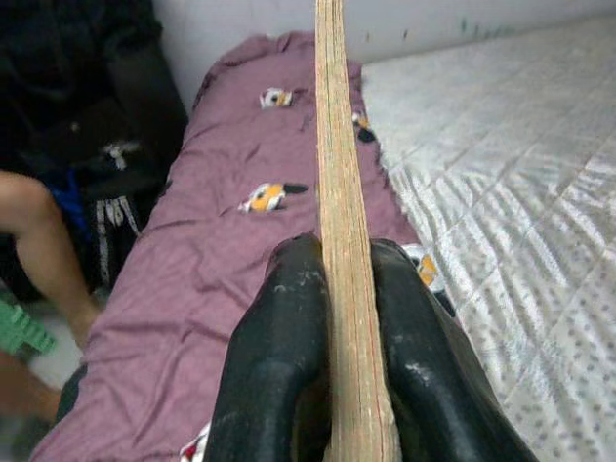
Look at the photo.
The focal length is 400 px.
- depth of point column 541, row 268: 50.8 centimetres
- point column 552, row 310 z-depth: 45.8 centimetres
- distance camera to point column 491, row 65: 107.4 centimetres
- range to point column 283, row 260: 7.8 centimetres
